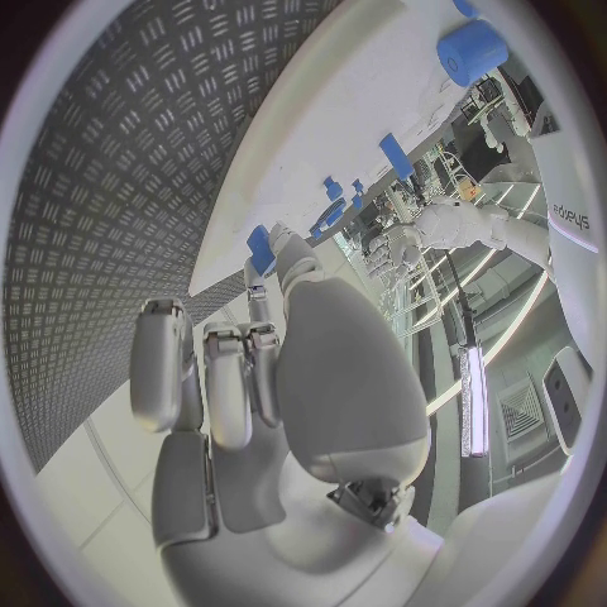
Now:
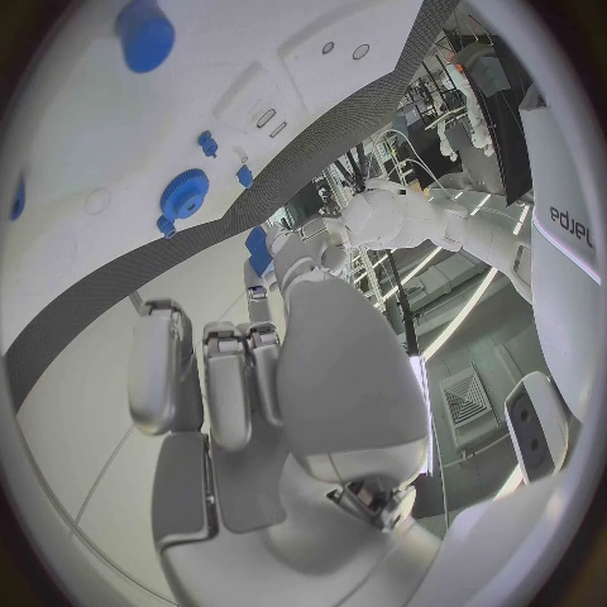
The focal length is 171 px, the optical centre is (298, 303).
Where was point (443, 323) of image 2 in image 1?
[501, 329]
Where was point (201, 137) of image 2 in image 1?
[354, 181]
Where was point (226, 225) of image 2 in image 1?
[322, 234]
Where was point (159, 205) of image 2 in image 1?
[317, 217]
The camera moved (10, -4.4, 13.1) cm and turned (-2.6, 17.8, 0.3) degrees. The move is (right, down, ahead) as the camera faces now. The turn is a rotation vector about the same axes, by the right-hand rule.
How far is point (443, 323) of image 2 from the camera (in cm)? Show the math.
Match in image 1: (501, 329)
Lens distortion: too large to triangulate
Depth by eye ≈ 243.5 cm
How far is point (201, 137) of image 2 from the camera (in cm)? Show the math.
Match in image 1: (354, 181)
Lens distortion: too large to triangulate
Depth by eye ≈ 11.2 cm
